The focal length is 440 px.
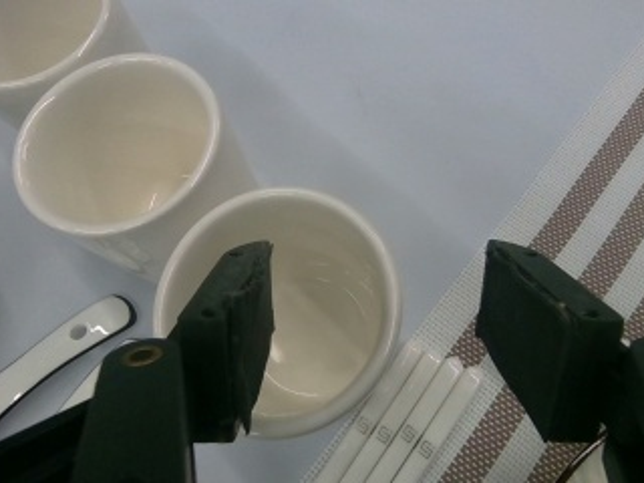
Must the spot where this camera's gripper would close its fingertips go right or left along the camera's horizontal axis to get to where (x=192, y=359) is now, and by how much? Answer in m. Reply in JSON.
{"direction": "left", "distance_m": 0.034}

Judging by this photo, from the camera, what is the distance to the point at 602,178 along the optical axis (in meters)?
0.18

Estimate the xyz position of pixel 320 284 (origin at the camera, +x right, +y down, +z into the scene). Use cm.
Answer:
(0.0, 1.7, 16.8)

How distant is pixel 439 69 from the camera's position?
0.699 feet

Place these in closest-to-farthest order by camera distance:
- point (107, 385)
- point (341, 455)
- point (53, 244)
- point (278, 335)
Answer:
point (107, 385)
point (341, 455)
point (278, 335)
point (53, 244)

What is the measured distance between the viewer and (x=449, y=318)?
170mm

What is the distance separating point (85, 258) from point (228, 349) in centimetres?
15.4

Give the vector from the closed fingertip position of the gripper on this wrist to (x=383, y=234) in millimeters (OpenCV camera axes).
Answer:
(13, -10, 73)

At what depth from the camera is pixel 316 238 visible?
130 millimetres

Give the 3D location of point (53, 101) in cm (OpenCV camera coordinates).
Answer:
(-8.4, -4.4, 14.0)

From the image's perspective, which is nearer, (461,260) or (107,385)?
(107,385)

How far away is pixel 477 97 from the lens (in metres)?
0.20

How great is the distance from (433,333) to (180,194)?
0.11 meters

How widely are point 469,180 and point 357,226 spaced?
98 mm

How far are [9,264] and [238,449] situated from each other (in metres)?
0.13

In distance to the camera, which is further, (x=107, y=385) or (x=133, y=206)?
(x=133, y=206)

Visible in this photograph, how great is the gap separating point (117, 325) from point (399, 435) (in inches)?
4.58

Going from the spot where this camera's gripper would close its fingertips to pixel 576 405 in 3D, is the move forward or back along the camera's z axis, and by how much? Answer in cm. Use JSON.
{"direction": "back", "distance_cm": 4.3}

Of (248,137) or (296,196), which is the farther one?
(248,137)

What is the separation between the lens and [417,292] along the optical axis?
175mm

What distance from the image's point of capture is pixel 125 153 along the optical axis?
0.17 meters

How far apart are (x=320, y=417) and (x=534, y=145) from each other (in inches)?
6.20

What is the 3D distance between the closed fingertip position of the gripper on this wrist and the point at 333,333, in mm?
67

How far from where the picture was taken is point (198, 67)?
0.752 feet

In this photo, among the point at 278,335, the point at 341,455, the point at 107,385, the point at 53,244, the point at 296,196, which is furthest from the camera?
the point at 53,244

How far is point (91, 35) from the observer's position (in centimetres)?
14.9

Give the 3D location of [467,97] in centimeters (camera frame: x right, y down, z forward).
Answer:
(7.0, -6.9, 20.6)
